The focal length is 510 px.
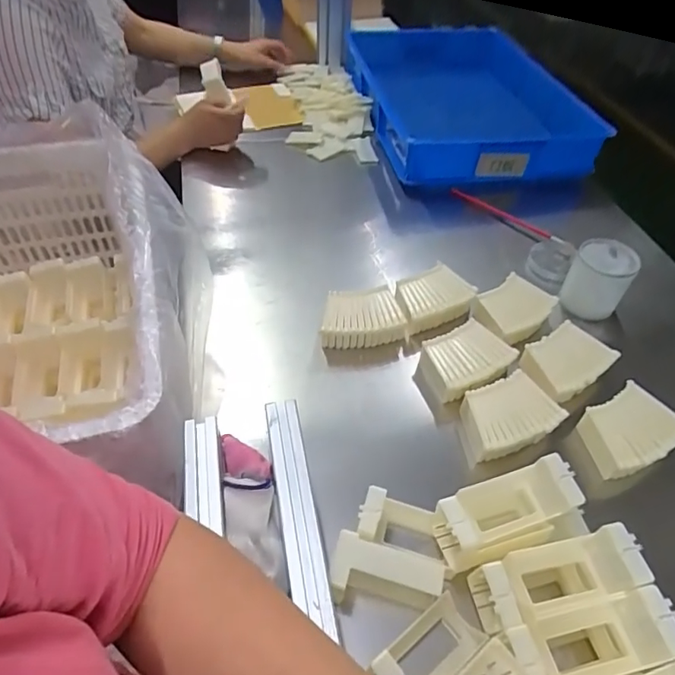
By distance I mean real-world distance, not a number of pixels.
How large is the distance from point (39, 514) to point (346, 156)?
0.997m

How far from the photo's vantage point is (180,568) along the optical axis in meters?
0.309

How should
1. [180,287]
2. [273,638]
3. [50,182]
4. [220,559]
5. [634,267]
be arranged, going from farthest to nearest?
[50,182] → [634,267] → [180,287] → [220,559] → [273,638]

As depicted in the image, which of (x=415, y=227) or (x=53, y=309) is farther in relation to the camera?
(x=415, y=227)

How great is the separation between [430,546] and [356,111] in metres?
0.944

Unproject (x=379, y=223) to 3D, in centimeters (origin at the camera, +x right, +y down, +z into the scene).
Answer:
(8.7, -23.6, 106.0)

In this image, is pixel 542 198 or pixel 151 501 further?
pixel 542 198

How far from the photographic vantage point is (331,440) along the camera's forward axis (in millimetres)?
779

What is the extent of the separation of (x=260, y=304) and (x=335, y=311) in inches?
4.95

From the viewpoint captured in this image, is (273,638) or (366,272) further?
(366,272)

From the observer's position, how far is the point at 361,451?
783 mm

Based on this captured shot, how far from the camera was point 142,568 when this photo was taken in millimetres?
288

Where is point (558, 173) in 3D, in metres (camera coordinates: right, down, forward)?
(0.436, -0.324, 1.015)

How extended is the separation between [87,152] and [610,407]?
0.811m

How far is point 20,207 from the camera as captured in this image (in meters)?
0.835

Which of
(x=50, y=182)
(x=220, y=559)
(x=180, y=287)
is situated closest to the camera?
(x=220, y=559)

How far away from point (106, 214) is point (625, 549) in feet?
2.836

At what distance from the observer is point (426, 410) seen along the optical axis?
2.405ft

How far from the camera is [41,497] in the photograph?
0.234 m

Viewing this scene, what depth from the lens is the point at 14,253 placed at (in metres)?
0.874

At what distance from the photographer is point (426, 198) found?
1001 millimetres

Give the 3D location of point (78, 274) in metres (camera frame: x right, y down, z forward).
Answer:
(-0.391, -0.095, 0.775)

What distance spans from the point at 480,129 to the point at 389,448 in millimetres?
859
